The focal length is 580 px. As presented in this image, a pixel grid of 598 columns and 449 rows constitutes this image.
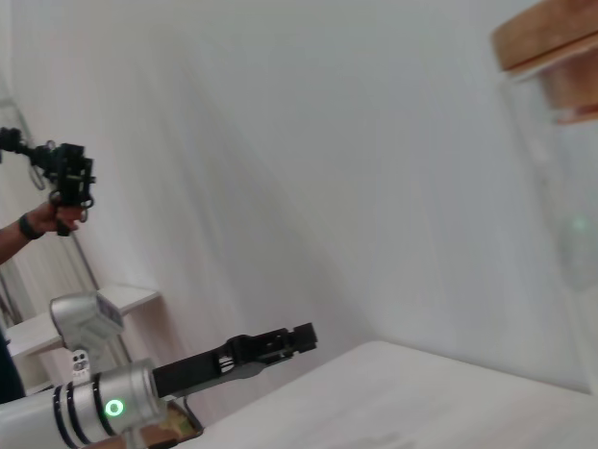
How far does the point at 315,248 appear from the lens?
0.949 meters

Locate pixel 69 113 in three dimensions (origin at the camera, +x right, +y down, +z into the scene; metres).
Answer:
(-0.751, -0.362, 1.931)

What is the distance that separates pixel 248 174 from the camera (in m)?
1.054

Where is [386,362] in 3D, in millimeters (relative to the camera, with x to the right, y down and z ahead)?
(121, 192, 807)

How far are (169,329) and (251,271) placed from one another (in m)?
0.776

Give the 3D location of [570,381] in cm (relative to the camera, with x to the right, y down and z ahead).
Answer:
(28.5, 16.5, 61.4)

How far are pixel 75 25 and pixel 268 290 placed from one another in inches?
37.77

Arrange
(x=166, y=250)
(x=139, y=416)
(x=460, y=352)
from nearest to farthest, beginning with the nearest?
1. (x=139, y=416)
2. (x=460, y=352)
3. (x=166, y=250)

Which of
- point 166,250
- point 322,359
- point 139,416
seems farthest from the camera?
point 166,250

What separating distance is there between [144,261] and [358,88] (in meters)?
1.271

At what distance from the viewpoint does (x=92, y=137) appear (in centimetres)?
182.4

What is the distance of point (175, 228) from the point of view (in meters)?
1.496

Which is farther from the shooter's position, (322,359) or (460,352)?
(322,359)

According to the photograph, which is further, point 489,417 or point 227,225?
point 227,225

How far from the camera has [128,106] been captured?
1.470 m

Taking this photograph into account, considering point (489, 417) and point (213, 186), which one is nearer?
point (489, 417)

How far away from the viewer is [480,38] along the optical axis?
0.562 metres

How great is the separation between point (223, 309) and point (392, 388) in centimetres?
73.8

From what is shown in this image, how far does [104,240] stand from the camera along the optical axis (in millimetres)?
2185

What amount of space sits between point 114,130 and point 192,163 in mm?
483

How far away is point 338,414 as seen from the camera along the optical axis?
0.714m

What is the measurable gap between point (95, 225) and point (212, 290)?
97.8cm

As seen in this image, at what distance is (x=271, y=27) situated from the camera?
0.837 m
